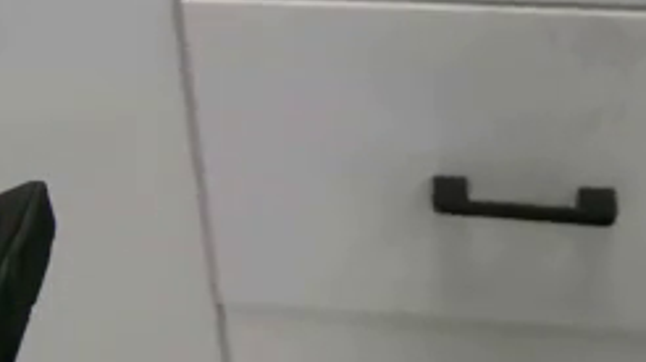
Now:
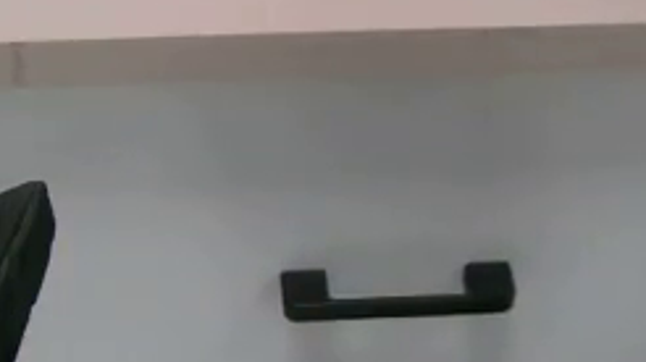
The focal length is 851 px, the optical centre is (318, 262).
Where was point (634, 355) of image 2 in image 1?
out of view
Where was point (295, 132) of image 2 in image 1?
out of view
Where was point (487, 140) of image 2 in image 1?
out of view
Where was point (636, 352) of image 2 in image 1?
out of view
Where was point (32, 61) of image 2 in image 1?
out of view
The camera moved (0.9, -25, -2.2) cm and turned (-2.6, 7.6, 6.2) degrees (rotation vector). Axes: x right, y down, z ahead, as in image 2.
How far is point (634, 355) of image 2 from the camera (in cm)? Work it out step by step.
Same point in image 1: out of view, so can't triangulate
Depth by eye: about 41.5 cm
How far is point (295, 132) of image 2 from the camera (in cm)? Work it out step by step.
Same point in image 1: out of view, so can't triangulate
Depth by eye: about 31.1 cm
